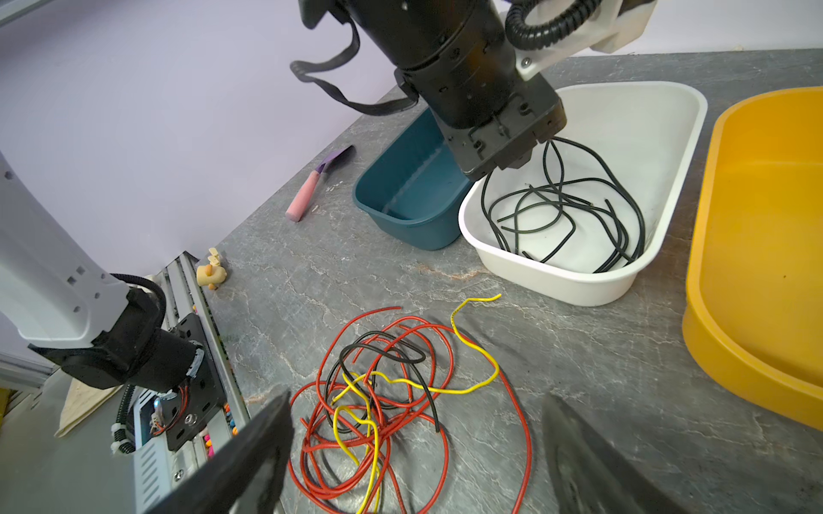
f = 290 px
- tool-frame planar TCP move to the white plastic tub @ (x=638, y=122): Right 25.4cm, up 5.9cm.
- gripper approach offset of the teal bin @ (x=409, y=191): 37.4cm.
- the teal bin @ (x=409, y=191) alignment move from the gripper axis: Left 0.4cm, down 4.2cm.
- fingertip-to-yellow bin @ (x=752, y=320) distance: 26.9cm.
